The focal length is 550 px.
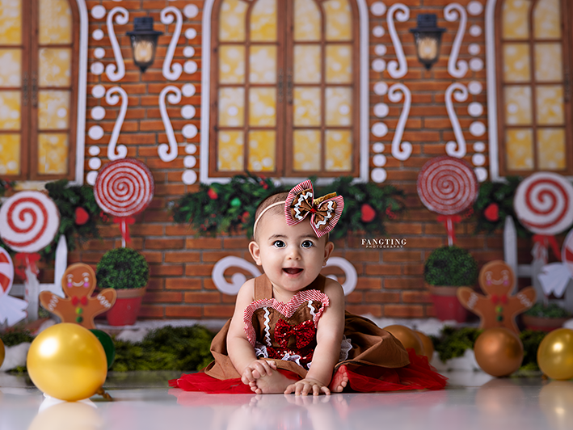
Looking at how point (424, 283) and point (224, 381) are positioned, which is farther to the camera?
point (424, 283)

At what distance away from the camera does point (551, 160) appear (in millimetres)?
3512

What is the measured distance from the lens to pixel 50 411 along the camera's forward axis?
158cm

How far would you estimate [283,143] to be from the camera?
3516 mm

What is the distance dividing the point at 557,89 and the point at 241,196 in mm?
2144

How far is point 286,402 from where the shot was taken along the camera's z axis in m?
1.62

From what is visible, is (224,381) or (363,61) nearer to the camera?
(224,381)

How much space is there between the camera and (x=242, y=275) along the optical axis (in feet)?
11.2

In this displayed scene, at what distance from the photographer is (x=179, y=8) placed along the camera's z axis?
356 centimetres

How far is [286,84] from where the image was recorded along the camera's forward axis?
3.53 m

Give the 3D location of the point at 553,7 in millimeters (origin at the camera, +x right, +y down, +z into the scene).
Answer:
(1724, -1340, 3549)

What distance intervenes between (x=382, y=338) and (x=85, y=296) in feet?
6.76

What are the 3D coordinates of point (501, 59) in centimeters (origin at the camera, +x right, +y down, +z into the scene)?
(138, -100, 353)

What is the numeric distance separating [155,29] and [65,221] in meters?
1.35

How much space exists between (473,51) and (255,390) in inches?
108

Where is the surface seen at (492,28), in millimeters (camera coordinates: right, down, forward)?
(1329, -1201, 3542)

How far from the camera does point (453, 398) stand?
5.87 ft

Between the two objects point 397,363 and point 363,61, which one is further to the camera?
point 363,61

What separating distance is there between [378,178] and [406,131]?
0.36 meters

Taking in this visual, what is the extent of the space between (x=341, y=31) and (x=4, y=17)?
217cm

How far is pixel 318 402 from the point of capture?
62.5 inches
